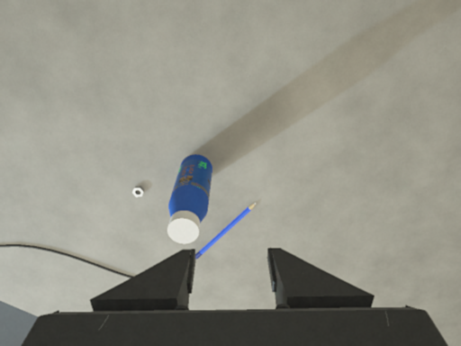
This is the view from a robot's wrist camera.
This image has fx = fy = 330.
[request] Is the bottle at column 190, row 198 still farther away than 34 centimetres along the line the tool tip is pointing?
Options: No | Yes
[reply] No
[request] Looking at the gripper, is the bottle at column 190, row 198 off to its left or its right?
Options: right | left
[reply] left
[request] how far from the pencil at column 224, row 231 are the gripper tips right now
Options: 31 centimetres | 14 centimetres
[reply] 31 centimetres
